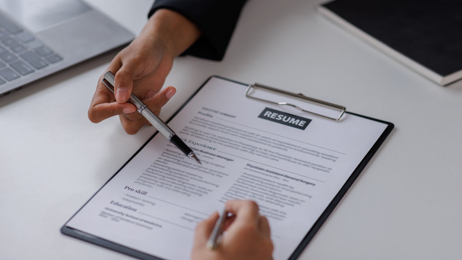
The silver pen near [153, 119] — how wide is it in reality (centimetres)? 1.0 centimetres
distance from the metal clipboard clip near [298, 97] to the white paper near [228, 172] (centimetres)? 14.9 centimetres
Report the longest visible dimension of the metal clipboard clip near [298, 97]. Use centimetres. 12.0 centimetres
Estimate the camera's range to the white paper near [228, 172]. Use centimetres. 69.6 centimetres
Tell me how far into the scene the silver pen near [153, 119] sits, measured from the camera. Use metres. 0.730 metres
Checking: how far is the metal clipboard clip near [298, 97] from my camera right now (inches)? 31.0 inches
